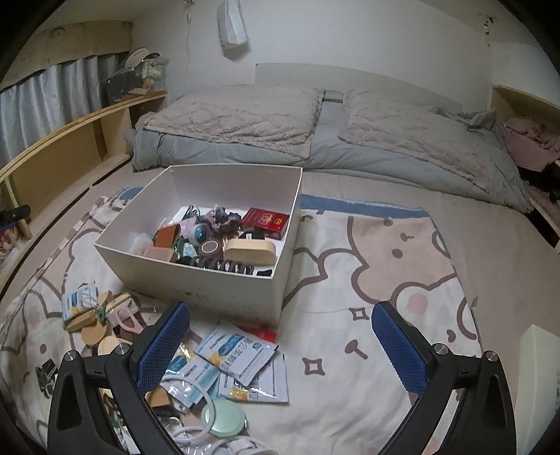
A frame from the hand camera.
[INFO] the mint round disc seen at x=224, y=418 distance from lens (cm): 17.0
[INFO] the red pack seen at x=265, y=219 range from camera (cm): 42.9
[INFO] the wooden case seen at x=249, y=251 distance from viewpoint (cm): 34.7
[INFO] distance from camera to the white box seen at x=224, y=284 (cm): 22.9
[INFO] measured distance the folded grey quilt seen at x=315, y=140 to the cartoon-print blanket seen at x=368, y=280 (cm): 55.6
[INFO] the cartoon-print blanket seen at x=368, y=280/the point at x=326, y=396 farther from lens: cartoon-print blanket seen at x=368, y=280
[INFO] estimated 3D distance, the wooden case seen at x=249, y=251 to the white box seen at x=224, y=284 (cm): 12.3
